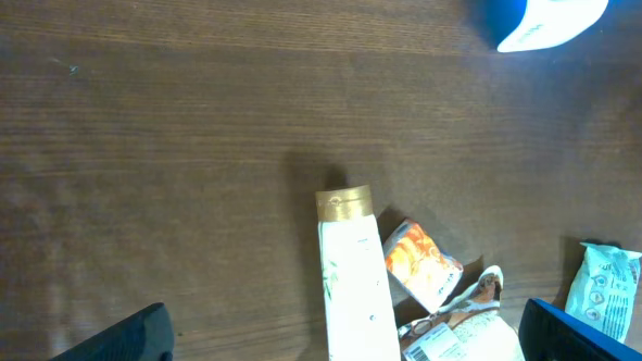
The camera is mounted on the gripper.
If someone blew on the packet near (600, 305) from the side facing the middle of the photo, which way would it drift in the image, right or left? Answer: right
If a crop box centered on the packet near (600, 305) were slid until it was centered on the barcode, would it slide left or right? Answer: left
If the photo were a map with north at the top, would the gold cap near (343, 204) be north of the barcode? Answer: yes
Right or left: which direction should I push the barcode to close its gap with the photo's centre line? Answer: left
